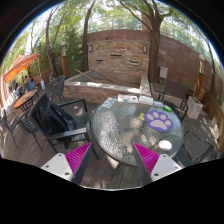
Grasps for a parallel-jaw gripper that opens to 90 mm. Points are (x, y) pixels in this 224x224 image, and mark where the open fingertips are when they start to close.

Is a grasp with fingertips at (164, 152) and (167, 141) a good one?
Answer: Yes

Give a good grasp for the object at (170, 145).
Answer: [[160, 150], [162, 140]]

